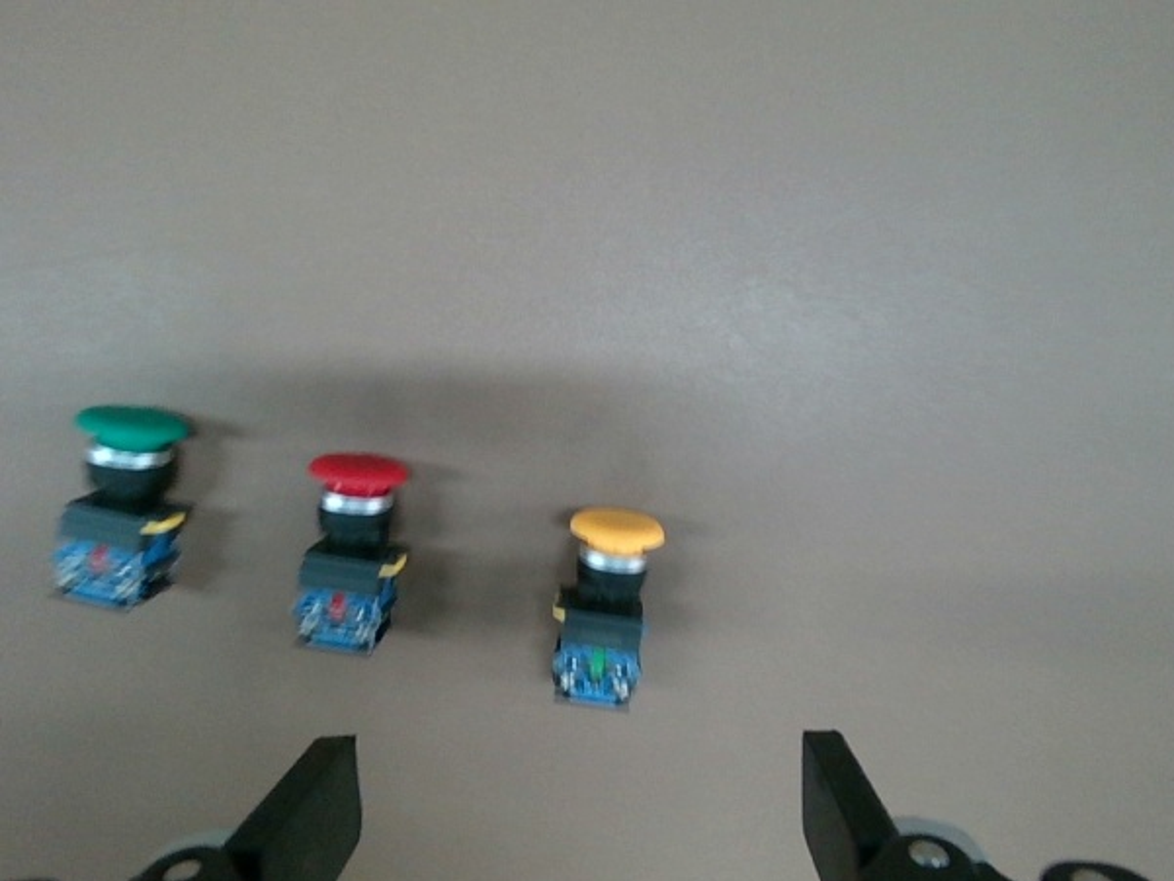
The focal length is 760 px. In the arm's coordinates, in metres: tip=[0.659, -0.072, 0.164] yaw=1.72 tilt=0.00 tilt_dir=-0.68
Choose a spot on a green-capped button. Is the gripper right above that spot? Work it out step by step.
Green-capped button: at (120, 428)
Going straight down, the gripper lands at: (601, 573)
Gap right in the image: about -0.189 m
Gap up in the image: about 0.063 m
Image right, in the arm's axes = (cos(yaw), sin(yaw)) = (cos(1.72), sin(1.72)) = (-0.149, 0.989)
Image up, in the arm's axes = (-sin(yaw), cos(yaw)) = (-0.989, -0.149)
Move = gap right * image right + gap up * image up = -0.189 * (-0.149, 0.989) + 0.063 * (-0.989, -0.149) = (-0.034, -0.196) m
Target = tip + move = (0.659, -0.072) + (-0.034, -0.196) = (0.625, -0.268) m
Length of the move = sqrt((-0.034)^2 + (-0.196)^2) = 0.199 m
Lined up (within 0.02 m)? 0.199 >= 0.02, so no
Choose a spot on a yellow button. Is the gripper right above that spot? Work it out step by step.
Yellow button: at (618, 532)
Going straight down, the gripper lands at: (601, 573)
Gap right in the image: about 0.007 m
Gap up in the image: about 0.018 m
Image right, in the arm's axes = (cos(yaw), sin(yaw)) = (cos(1.72), sin(1.72)) = (-0.149, 0.989)
Image up, in the arm's axes = (-sin(yaw), cos(yaw)) = (-0.989, -0.149)
Move = gap right * image right + gap up * image up = 0.007 * (-0.149, 0.989) + 0.018 * (-0.989, -0.149) = (-0.019, 0.004) m
Target = tip + move = (0.659, -0.072) + (-0.019, 0.004) = (0.640, -0.068) m
Length of the move = sqrt((-0.019)^2 + 0.004^2) = 0.019 m
Lined up (within 0.02 m)? 0.019 < 0.02, so yes
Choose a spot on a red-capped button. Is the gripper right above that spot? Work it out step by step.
Red-capped button: at (348, 473)
Going straight down, the gripper lands at: (601, 573)
Gap right in the image: about -0.101 m
Gap up in the image: about 0.043 m
Image right, in the arm's axes = (cos(yaw), sin(yaw)) = (cos(1.72), sin(1.72)) = (-0.149, 0.989)
Image up, in the arm's axes = (-sin(yaw), cos(yaw)) = (-0.989, -0.149)
Move = gap right * image right + gap up * image up = -0.101 * (-0.149, 0.989) + 0.043 * (-0.989, -0.149) = (-0.027, -0.106) m
Target = tip + move = (0.659, -0.072) + (-0.027, -0.106) = (0.632, -0.178) m
Length of the move = sqrt((-0.027)^2 + (-0.106)^2) = 0.109 m
Lined up (within 0.02 m)? 0.109 >= 0.02, so no
